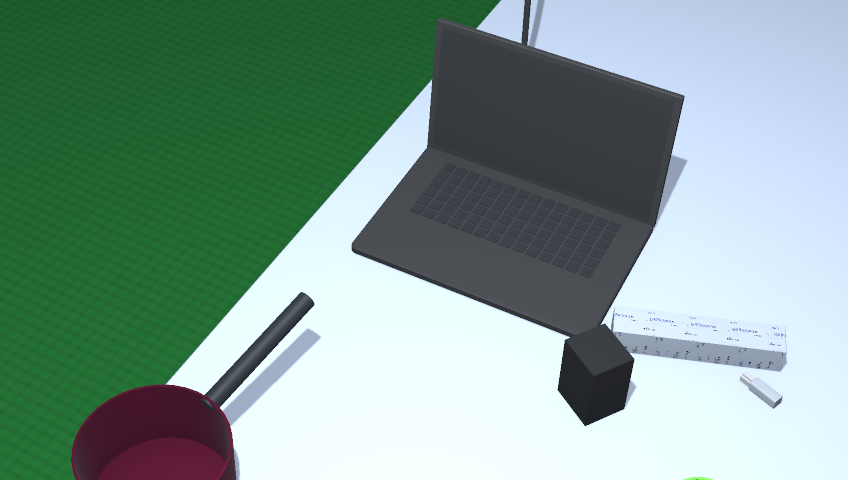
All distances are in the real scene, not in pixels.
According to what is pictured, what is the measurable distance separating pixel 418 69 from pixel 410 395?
1853 mm

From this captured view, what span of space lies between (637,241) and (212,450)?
62.6cm

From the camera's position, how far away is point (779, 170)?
188.3cm

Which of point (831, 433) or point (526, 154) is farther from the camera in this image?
point (526, 154)

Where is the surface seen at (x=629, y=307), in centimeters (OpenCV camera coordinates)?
(25.5, 8.4, 164.3)

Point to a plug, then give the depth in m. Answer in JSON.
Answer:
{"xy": [762, 390], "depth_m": 1.585}

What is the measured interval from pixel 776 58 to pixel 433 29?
1.507 meters

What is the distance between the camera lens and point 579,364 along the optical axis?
151.6 cm

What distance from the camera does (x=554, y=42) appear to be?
208.5 centimetres

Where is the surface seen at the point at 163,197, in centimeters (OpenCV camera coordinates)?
(-58.7, -9.6, 298.9)

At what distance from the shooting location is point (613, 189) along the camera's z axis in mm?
1776

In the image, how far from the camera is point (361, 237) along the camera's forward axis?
175.5cm

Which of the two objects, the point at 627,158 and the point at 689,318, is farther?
the point at 627,158

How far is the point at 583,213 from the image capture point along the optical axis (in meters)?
1.795

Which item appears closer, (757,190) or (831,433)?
(831,433)

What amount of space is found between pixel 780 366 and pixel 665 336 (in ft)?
0.480

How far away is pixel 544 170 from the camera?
181.3 centimetres

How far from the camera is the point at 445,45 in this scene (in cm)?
176.8
